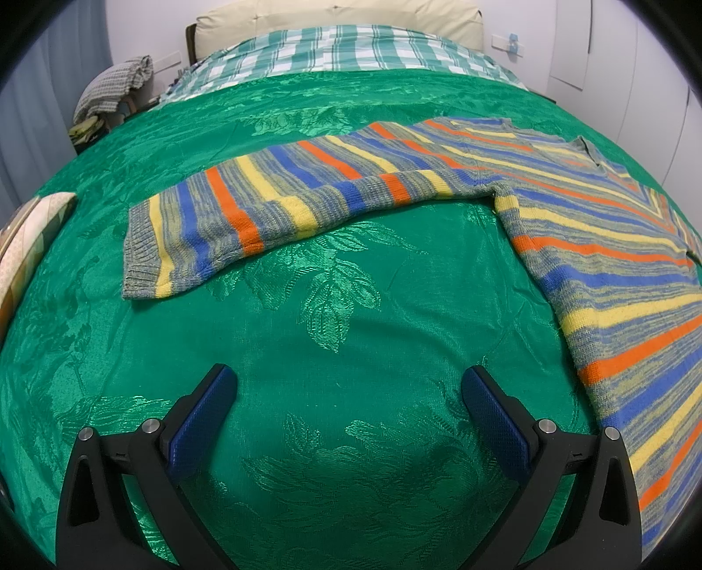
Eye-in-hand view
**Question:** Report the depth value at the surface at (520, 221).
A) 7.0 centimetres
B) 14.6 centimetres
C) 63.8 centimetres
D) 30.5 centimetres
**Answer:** B

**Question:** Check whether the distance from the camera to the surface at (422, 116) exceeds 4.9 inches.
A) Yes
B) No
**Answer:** A

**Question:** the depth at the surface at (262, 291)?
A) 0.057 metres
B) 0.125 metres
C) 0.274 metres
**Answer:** B

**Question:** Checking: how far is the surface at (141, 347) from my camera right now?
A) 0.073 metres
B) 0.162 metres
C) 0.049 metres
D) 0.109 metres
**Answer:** D

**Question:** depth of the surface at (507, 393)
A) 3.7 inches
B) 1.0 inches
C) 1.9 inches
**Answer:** A

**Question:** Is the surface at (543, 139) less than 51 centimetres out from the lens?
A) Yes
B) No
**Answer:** A

